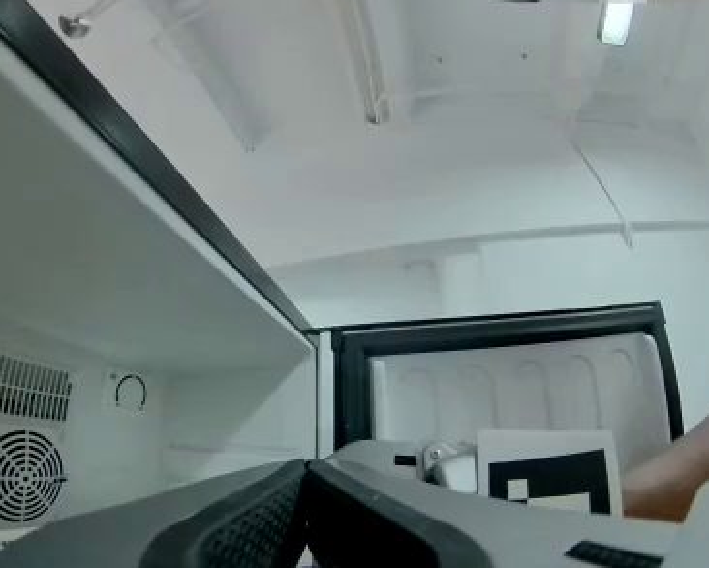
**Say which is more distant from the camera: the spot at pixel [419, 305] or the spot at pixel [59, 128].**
the spot at pixel [419, 305]

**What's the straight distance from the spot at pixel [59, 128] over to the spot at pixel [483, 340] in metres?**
0.37 m

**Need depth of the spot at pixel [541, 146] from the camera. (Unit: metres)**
2.56 m

